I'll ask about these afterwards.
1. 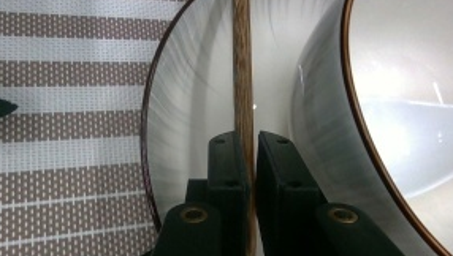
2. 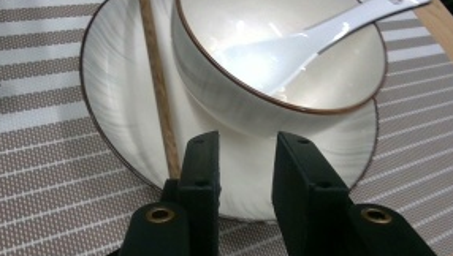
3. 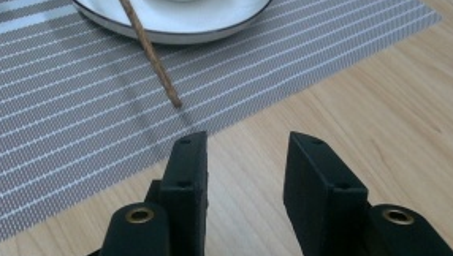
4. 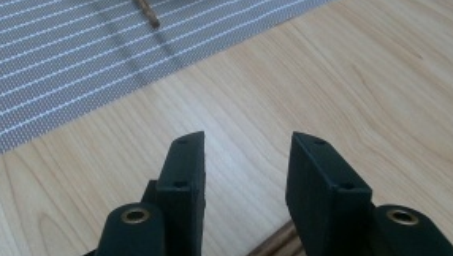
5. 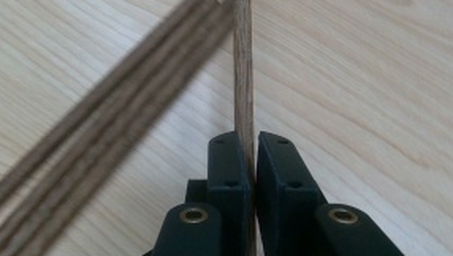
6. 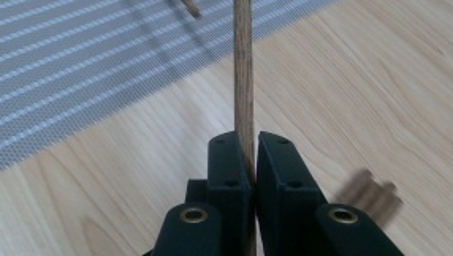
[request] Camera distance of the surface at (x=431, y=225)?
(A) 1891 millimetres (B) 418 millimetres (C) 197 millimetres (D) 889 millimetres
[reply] (C) 197 millimetres
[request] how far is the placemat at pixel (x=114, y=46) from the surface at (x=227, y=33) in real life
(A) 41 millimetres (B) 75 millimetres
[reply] (B) 75 millimetres
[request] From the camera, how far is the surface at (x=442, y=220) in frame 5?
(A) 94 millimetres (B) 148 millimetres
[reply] (B) 148 millimetres
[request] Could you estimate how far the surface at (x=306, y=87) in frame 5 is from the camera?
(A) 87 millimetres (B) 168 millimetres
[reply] (B) 168 millimetres
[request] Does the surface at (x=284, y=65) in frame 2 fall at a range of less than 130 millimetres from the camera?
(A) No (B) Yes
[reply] (A) No
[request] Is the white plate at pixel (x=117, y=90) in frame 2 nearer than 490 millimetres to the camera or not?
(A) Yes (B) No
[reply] (A) Yes
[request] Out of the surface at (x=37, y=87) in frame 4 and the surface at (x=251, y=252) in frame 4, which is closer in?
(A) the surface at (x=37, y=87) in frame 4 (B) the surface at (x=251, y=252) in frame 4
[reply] (B) the surface at (x=251, y=252) in frame 4
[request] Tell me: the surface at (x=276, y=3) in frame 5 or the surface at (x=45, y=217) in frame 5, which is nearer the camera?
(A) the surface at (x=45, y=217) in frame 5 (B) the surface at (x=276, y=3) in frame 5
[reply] (A) the surface at (x=45, y=217) in frame 5
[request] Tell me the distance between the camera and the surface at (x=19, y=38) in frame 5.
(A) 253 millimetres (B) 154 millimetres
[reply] (B) 154 millimetres
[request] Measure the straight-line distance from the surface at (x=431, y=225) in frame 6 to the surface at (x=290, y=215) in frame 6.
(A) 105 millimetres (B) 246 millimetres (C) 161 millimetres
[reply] (C) 161 millimetres
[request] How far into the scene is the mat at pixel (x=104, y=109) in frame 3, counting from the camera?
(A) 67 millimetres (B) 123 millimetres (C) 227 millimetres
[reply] (C) 227 millimetres
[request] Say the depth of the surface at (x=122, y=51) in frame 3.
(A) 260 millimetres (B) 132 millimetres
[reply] (A) 260 millimetres
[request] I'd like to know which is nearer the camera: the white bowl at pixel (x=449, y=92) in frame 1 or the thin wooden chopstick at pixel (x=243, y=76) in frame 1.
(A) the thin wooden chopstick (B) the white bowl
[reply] (A) the thin wooden chopstick
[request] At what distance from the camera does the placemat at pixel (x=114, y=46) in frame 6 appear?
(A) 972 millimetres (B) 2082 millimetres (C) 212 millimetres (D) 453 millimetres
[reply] (C) 212 millimetres
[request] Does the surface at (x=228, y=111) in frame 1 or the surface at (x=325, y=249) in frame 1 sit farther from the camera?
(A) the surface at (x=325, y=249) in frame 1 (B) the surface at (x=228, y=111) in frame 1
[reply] (B) the surface at (x=228, y=111) in frame 1
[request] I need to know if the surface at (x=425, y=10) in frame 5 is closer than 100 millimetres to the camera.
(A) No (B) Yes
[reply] (A) No
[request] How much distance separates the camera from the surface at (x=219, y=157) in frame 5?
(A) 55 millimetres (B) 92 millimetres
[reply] (B) 92 millimetres
